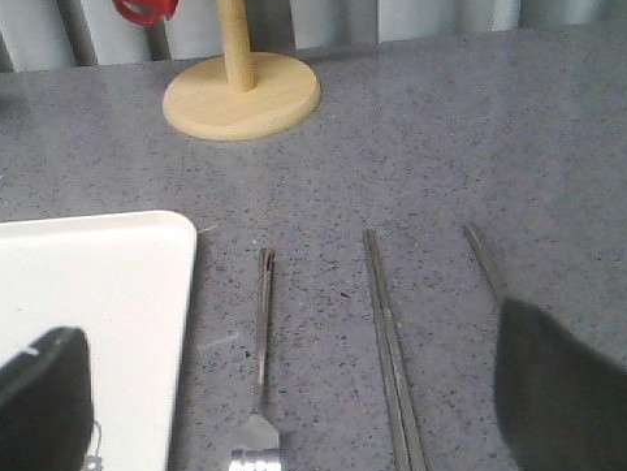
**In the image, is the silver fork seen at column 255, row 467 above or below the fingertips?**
below

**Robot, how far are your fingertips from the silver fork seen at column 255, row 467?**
0.227 m

